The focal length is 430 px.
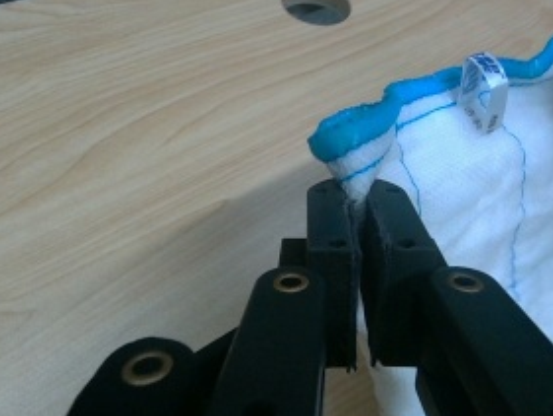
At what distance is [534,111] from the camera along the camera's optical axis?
12.9 centimetres

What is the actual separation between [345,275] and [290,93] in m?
0.19

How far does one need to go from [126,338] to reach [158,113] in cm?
12.0

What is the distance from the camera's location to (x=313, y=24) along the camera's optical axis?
0.985 ft

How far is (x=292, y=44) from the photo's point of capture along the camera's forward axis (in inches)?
10.81

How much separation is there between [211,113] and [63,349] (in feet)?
0.44

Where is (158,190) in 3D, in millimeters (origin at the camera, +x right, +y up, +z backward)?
(-56, 9, -212)

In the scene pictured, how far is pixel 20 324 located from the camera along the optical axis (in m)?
0.18

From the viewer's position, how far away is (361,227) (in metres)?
0.10

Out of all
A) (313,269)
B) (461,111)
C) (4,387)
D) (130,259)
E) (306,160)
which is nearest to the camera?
(313,269)

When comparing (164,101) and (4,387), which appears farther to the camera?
(164,101)

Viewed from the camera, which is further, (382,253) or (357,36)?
(357,36)

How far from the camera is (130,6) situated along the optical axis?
28.0cm

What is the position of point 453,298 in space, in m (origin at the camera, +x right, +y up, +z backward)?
(0.028, -0.014, -0.065)

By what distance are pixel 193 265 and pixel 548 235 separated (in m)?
0.14

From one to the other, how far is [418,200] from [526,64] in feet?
0.21

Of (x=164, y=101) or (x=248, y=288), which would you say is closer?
(x=248, y=288)

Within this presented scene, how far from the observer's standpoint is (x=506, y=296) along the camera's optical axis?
6.5 cm

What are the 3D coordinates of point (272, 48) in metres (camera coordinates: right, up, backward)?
(-0.002, 0.101, -0.271)

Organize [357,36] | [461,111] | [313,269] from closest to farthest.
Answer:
[313,269], [461,111], [357,36]

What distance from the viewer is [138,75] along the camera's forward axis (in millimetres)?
250

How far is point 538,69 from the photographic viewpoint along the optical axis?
0.13 metres

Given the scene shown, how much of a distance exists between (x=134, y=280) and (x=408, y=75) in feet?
0.66
